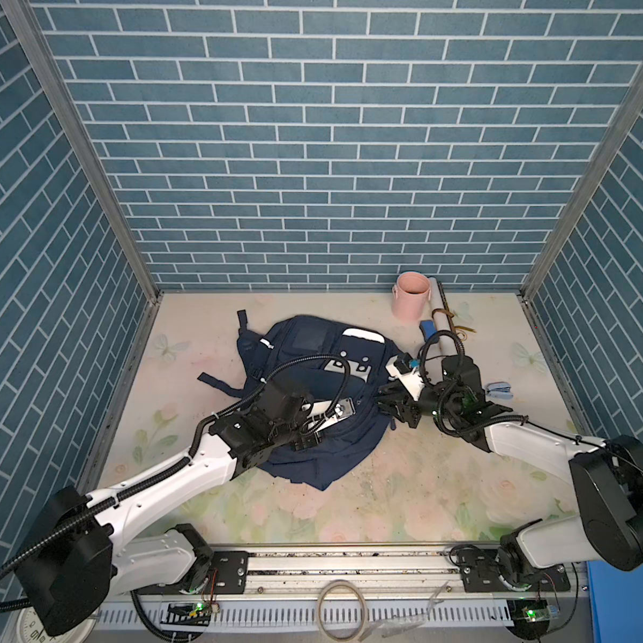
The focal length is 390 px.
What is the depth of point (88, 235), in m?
0.945
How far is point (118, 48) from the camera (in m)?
0.767
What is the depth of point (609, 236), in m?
0.930
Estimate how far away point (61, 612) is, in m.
0.401
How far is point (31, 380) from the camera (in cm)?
75.5
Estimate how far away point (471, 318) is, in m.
1.189
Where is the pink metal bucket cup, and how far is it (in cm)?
(411, 292), 109.6 cm
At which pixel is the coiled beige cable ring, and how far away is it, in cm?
(363, 630), 68.0 cm
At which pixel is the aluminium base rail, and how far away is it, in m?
(334, 591), 0.734 m
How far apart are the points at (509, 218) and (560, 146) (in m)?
0.200
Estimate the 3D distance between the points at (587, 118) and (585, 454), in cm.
78.2
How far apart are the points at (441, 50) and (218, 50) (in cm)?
43.5
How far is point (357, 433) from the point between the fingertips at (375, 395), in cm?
9.3
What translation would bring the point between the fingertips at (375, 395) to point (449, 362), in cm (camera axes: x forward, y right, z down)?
-12.9, 12.0, -8.3
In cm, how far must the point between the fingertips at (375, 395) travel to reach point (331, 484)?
21.5
